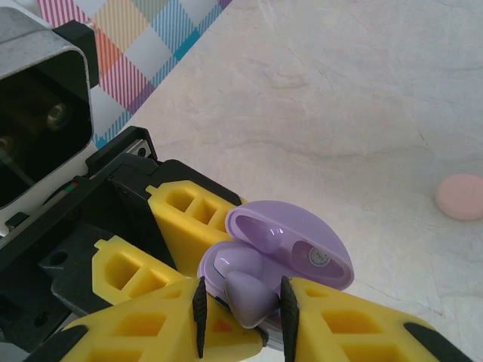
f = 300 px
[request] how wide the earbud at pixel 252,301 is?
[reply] Best guess: 13 millimeters.
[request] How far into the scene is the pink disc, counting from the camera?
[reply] Around 303 millimeters.
